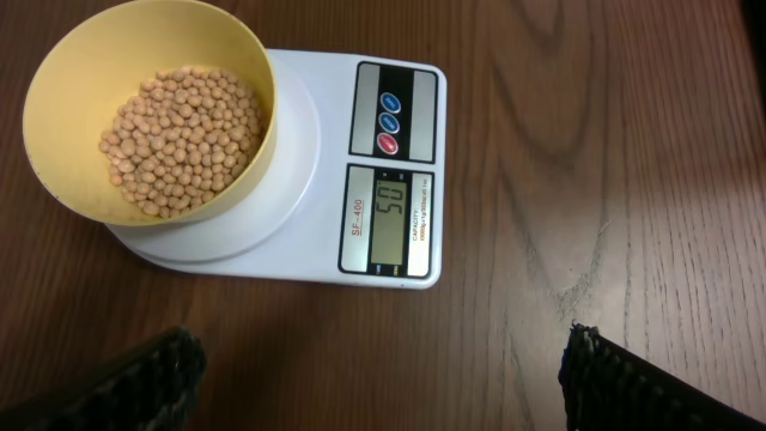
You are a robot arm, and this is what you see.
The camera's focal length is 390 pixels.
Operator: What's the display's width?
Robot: It's about 1.8 centimeters across.
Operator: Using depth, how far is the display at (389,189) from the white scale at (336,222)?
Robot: Close to 3.9 centimeters.
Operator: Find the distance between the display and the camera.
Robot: 24.4 centimeters or so.
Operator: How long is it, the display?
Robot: About 5.2 centimeters.
